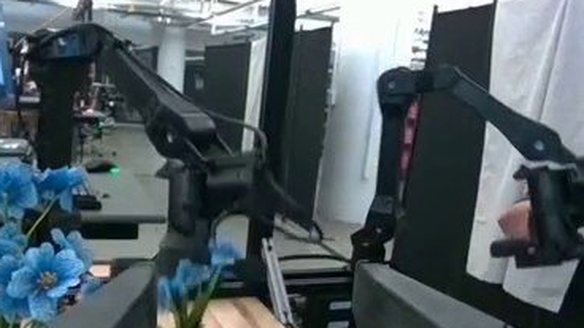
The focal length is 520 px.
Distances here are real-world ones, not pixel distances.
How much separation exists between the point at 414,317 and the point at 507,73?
2484mm

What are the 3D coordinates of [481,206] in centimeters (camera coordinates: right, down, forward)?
(91.5, 21.7, 268.6)

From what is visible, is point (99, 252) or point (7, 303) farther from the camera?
point (99, 252)

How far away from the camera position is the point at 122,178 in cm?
141.3

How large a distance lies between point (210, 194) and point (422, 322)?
51.9 centimetres

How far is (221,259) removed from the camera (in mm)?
536

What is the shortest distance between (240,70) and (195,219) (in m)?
4.281

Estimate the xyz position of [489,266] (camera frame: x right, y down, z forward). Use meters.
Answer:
(0.934, 0.501, 2.613)

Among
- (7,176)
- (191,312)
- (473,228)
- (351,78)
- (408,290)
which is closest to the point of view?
(408,290)

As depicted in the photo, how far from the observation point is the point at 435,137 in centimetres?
302.4

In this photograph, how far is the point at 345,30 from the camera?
4.266 m

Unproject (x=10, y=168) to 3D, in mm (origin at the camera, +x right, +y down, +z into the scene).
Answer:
(-159, 2, 271)

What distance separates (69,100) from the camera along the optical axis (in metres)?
0.702

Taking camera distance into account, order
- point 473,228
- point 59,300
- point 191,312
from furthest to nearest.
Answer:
point 473,228
point 191,312
point 59,300

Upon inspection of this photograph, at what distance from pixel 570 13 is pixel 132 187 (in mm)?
1791

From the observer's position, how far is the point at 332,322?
3.172ft

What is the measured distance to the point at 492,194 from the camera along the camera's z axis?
2.612 metres

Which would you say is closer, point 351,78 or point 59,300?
point 59,300

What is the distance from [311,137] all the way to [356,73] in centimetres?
65.0

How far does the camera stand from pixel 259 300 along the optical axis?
88.4cm

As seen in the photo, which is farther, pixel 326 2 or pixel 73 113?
pixel 326 2

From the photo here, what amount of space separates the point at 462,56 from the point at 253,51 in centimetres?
242.2

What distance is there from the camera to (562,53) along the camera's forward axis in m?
2.163
